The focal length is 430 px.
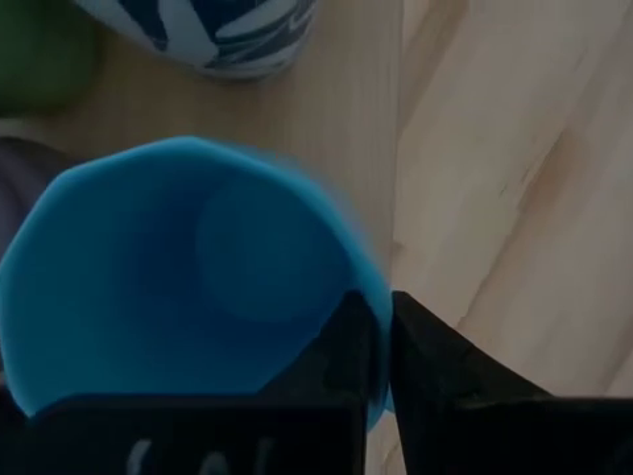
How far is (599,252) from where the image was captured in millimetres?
327

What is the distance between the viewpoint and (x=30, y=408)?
9.8 centimetres

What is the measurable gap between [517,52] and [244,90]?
24.1cm

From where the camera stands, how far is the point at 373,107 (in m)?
0.182

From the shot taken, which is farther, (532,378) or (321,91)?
(532,378)

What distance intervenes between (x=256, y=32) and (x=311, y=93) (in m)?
0.071

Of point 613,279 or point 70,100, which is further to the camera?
point 613,279

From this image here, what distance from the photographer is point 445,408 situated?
0.200ft

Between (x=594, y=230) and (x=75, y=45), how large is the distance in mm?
356

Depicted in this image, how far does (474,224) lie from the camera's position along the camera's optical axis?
329 mm

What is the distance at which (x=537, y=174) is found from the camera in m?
0.324

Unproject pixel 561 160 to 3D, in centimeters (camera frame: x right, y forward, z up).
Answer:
(19.2, 32.2, 6.1)

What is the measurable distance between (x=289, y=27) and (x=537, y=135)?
0.870 feet

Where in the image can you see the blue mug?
(185, 283)

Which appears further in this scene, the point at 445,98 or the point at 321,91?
the point at 445,98

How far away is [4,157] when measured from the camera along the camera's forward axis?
14.2 cm

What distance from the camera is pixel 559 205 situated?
0.325 m

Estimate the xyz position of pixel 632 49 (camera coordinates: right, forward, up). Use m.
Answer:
(0.243, 0.311, 0.145)
